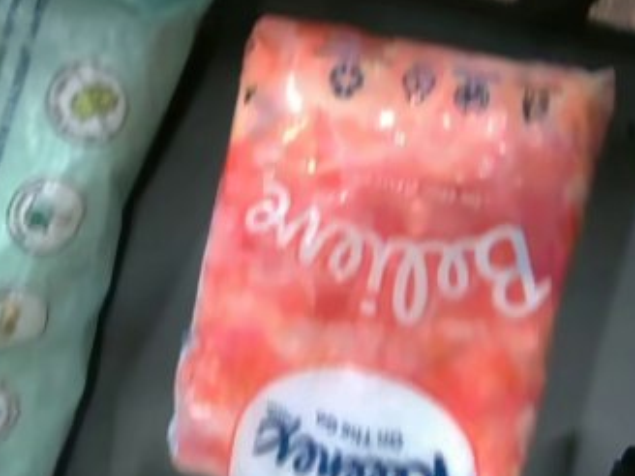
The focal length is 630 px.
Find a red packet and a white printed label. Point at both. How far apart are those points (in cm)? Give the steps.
Red packet: pixel (415, 146), depth ≈ 8.5 cm
White printed label: pixel (351, 447), depth ≈ 9.0 cm
Difference across the image ≈ 4.3 cm
Depth difference = 9.0 - 8.5 = 0.5 cm
Total distance = √(difference across the image² + depth difference²) = √(4.3² + 0.5²) = 4.3 cm
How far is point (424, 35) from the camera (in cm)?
10.9
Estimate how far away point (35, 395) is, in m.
0.112
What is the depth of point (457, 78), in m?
0.085
